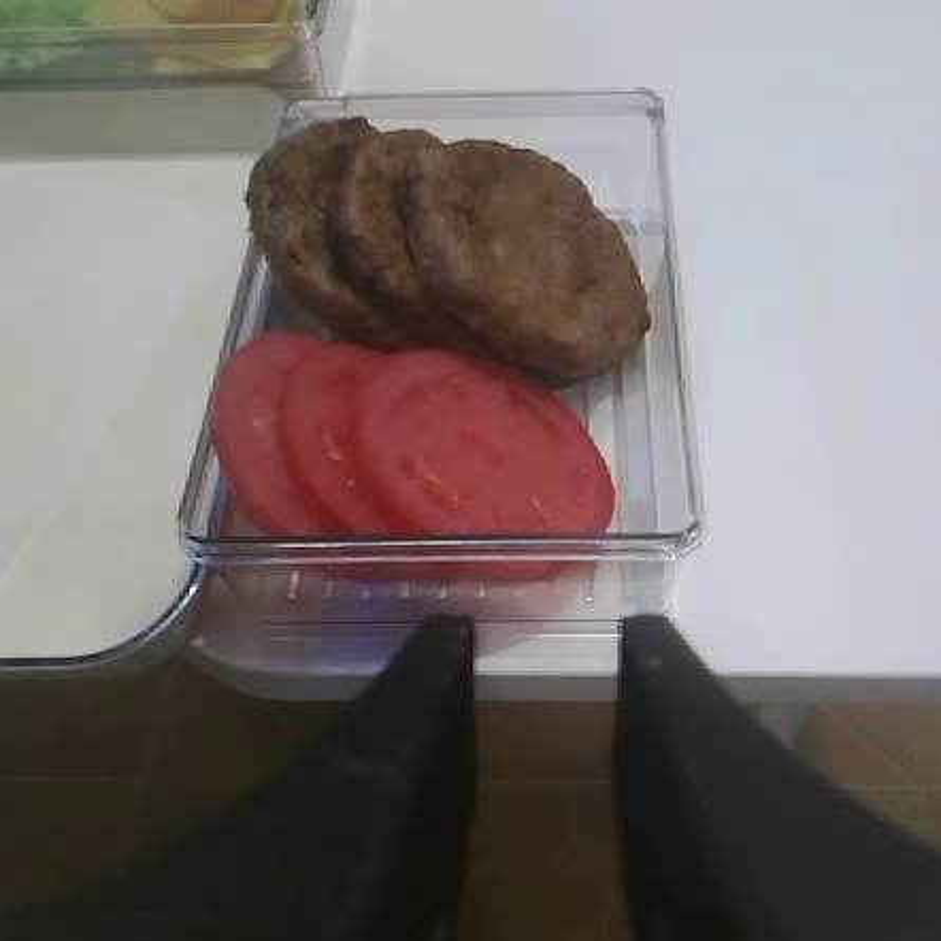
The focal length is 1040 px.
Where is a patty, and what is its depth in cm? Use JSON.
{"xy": [516, 254], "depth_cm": 32.1}
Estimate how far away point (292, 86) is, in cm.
42.9
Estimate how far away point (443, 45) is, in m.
0.476
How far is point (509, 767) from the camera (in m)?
1.090
